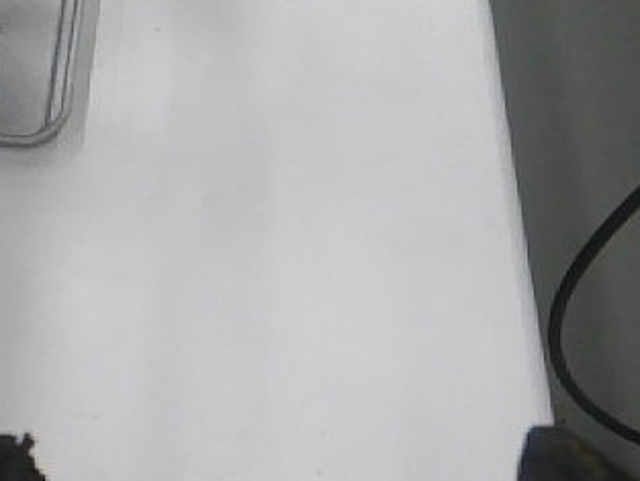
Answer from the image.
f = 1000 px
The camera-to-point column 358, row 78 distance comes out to 44.1 centimeters.
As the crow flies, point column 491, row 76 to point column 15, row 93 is 20.6 centimeters.
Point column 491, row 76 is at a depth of 45.0 centimeters.
